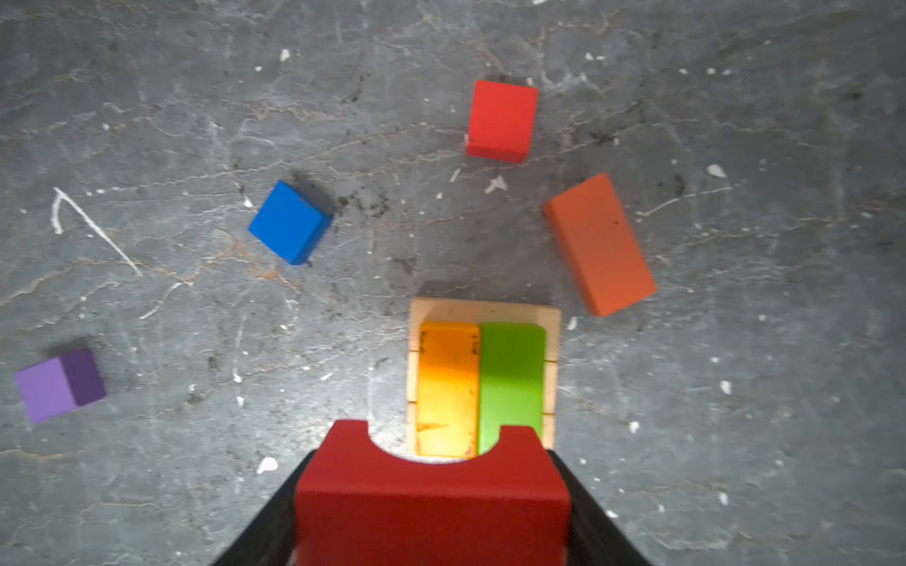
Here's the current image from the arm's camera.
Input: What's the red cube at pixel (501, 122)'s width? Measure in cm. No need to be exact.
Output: About 3 centimetres.
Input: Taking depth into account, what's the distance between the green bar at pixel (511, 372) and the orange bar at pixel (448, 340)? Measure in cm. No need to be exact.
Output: About 3 centimetres.
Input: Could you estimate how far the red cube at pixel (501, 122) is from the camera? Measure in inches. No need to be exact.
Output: About 6 inches.
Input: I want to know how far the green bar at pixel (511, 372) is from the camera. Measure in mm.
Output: About 144 millimetres.
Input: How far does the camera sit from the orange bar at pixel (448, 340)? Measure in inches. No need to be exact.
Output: About 6 inches.
